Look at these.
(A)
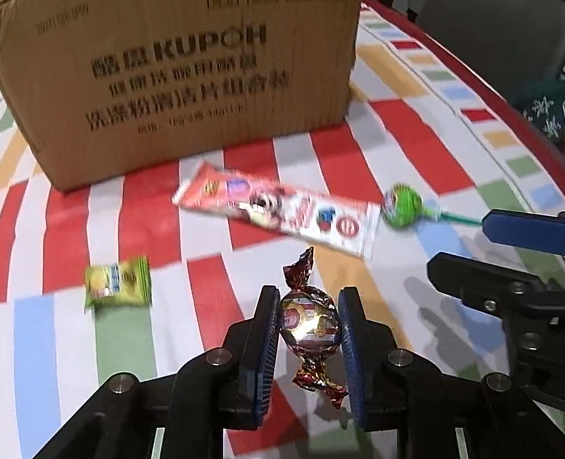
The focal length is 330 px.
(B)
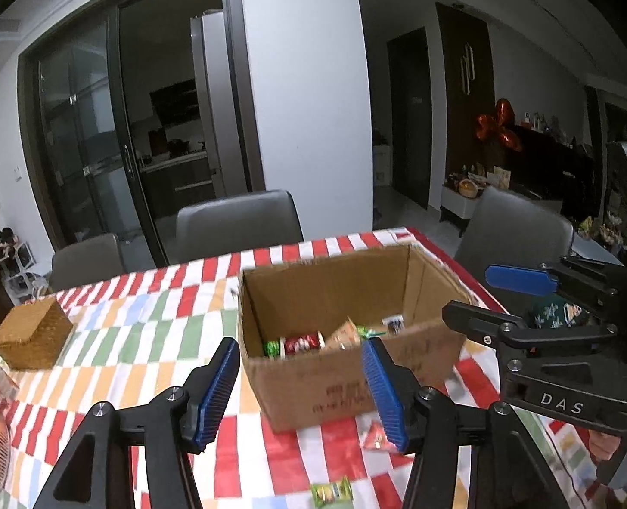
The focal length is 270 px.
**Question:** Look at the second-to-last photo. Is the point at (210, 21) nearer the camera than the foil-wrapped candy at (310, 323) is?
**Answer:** No.

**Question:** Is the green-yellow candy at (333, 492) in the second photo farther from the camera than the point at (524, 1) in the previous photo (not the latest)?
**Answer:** No.

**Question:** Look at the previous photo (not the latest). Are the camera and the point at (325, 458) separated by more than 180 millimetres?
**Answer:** No.

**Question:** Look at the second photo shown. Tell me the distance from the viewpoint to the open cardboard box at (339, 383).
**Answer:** 224 millimetres.

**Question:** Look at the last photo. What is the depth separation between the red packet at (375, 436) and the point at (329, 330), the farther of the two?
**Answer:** 139 millimetres.

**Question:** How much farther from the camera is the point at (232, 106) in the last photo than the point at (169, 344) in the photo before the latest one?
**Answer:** 1047 millimetres.

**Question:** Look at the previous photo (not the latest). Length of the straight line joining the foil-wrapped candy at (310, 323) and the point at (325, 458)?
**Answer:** 77 millimetres.

